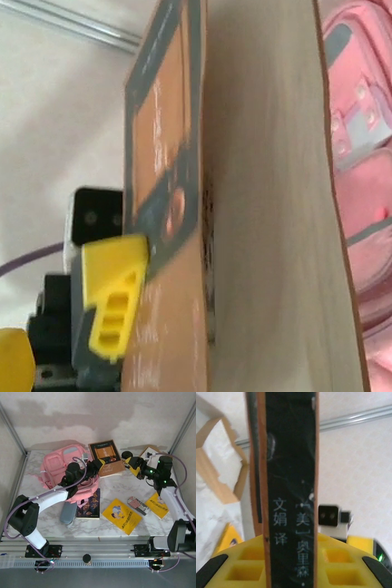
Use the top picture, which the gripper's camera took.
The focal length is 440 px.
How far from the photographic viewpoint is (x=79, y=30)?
2.728ft

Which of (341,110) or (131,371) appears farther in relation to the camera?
(341,110)

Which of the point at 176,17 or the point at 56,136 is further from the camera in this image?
the point at 56,136

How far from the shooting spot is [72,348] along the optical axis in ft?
0.82

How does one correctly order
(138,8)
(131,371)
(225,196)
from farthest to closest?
1. (138,8)
2. (131,371)
3. (225,196)

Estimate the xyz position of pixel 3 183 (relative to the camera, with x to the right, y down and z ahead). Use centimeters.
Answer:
(-32.8, -2.3, 79.2)

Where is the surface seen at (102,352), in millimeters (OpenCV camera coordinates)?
(-45, 77, 223)

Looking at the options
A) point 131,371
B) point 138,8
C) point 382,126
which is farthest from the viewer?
point 138,8

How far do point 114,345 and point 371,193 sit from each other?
0.980 feet

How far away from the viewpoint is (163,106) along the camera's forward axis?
0.650ft

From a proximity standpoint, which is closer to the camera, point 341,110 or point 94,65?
point 341,110

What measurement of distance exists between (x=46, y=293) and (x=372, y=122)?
35.1 centimetres

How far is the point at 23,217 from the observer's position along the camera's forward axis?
2.614ft

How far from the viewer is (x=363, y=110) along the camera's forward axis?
0.45 meters

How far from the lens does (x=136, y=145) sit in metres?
0.25

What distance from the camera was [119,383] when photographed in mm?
236

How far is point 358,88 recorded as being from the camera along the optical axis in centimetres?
46.4

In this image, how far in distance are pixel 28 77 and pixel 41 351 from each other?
682 millimetres

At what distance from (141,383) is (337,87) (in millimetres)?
425

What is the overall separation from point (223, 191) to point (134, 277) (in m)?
0.07

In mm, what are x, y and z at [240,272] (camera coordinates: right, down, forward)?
(16, 26, 152)

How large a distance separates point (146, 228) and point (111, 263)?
0.02m

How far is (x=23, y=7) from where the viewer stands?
805 millimetres
